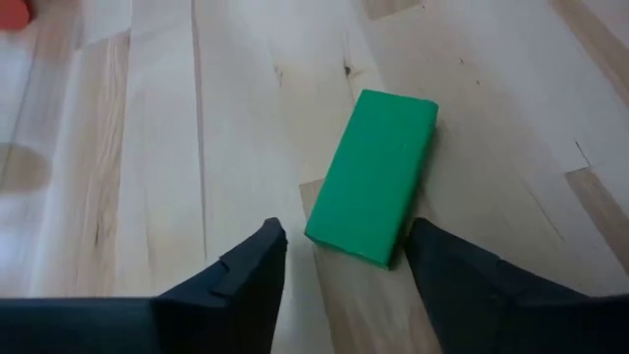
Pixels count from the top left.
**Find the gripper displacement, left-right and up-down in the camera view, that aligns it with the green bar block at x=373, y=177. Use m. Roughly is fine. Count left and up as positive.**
[-0.01, +0.02]

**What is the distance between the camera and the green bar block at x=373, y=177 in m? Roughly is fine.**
0.10

